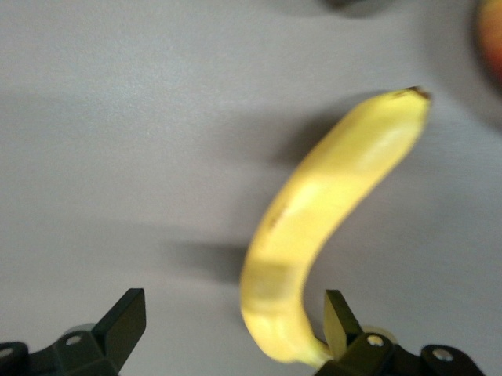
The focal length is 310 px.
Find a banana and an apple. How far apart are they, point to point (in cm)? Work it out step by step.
Banana: at (373, 137), depth ~ 15.3 cm
Apple: at (489, 19), depth ~ 14.6 cm
Gap across the image ~ 7.6 cm
Depth gap = 15.3 - 14.6 = 0.7 cm
Total distance = sqrt(gap across the image**2 + depth gap**2) = sqrt(7.6**2 + 0.7**2) = 7.6 cm
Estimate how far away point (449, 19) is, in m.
0.167
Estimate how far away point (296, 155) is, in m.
0.193
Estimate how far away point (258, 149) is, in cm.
19.4
